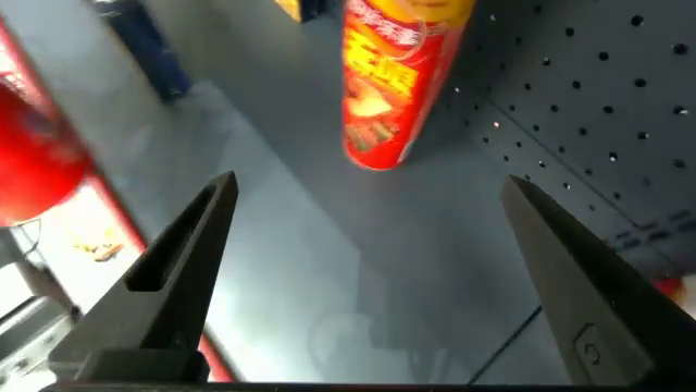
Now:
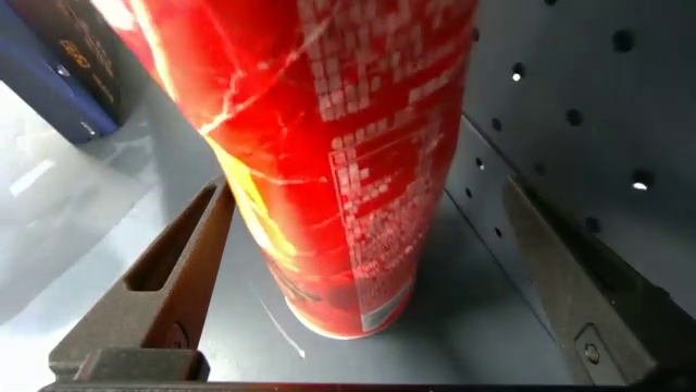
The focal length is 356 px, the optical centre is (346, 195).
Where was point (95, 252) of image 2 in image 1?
[222, 166]
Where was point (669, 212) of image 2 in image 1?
[511, 73]
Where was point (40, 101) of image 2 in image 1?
[150, 76]
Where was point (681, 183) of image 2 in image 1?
[513, 62]
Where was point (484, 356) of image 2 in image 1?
[450, 166]
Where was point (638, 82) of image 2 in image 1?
[498, 30]
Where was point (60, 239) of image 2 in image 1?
[193, 164]
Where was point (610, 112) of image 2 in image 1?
[491, 41]
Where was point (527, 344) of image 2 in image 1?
[468, 156]
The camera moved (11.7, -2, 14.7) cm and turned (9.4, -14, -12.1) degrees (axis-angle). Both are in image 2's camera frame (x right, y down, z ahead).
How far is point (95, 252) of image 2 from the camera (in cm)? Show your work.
In image 1: (222, 166)
Lens distortion: small
Corrected for the turn = (222, 166) rotated by (-9.4, 14, 12.1) degrees = (316, 209)
Disparity in x = 316 - 95 = 221 px
Pixels from centre = 316 - 346 = -30 px
Depth = (focal length · move right - pixels from centre · move ahead) / disparity = (356 · 11.7 - (-30) · 14.7) / 221 = (4165.2 - (-441)) / 221 = 4606.2 / 221 = 20.8 cm
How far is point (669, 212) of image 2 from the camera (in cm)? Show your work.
In image 1: (511, 73)
Lens distortion: small
Corrected for the turn = (511, 73) rotated by (-9.4, 14, 12.1) degrees = (643, 172)
Disparity in y = 172 - 212 = -40 px
Pixels from centre = 172 - 195 = -23 px
Depth = (focal length · move down - pixels from centre · move ahead) / disparity = (356 · (-2) - (-23) · 14.7) / (-40) = (-712 - (-338.1)) / (-40) = -373.9 / (-40) = 9.3 cm
